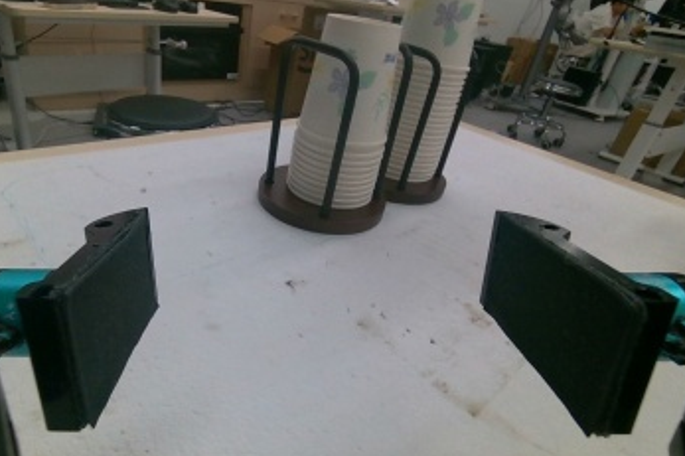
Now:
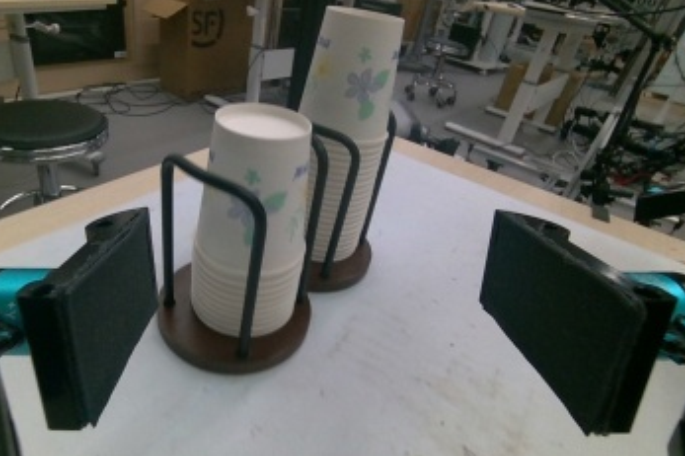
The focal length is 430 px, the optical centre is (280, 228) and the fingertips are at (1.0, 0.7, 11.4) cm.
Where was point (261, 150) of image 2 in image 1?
[360, 32]
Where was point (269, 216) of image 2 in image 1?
[360, 89]
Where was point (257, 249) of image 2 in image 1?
[346, 118]
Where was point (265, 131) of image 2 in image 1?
[365, 20]
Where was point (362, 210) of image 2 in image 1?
[440, 136]
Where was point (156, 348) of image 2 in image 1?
[254, 208]
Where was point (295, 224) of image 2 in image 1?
[380, 105]
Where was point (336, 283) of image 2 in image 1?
[411, 194]
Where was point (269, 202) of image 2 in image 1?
[361, 78]
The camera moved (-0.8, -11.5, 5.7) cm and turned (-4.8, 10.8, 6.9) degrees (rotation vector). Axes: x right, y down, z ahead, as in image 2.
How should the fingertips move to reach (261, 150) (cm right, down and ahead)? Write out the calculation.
In image 1: (360, 32)
Lens distortion: small
Corrected for the turn = (360, 32) rotated by (4.8, -10.8, -6.9) degrees = (253, -14)
Shift in y = -14 - 150 = -164 px
Pixels from centre = -14 - 228 = -242 px
Depth = (focal length · move down - pixels from centre · move ahead) / shift = (430 · (-11.5) - (-242) · 5.7) / (-164) = (-4945 - (-1379.4)) / (-164) = -3565.6 / (-164) = 21.7 cm
Right of the camera = (x - centre x) · depth / focal length = (261 - 280) · 21.7 / 430 = -1.0 cm
Down from the camera = (y - centre y) · depth / focal length = (150 - 228) · 21.7 / 430 = -3.9 cm
From the fingertips = (right, down, depth) - fingertips = (-1.0, -3.9, 21.7) - (1.0, 0.7, 11.4) = (-2.0, -4.6, 10.3) cm
Would closing now pinch that exact spot? no
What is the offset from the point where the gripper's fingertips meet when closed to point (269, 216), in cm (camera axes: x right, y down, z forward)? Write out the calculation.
In image 1: (360, 89)
Lens distortion: small
Corrected for the turn = (360, 89) rotated by (4.8, -10.8, -6.9) degrees = (260, 46)
Shift in y = 46 - 216 = -170 px
Pixels from centre = 46 - 228 = -182 px
Depth = (focal length · move down - pixels from centre · move ahead) / shift = (430 · (-11.5) - (-182) · 5.7) / (-170) = (-4945 - (-1037.4)) / (-170) = -3907.6 / (-170) = 23.0 cm
Right of the camera = (x - centre x) · depth / focal length = (269 - 280) · 23.0 / 430 = -0.6 cm
Down from the camera = (y - centre y) · depth / focal length = (216 - 228) · 23.0 / 430 = -0.6 cm
From the fingertips = (right, down, depth) - fingertips = (-0.6, -0.6, 23.0) - (1.0, 0.7, 11.4) = (-1.6, -1.3, 11.6) cm
Would closing now pinch that exact spot? no
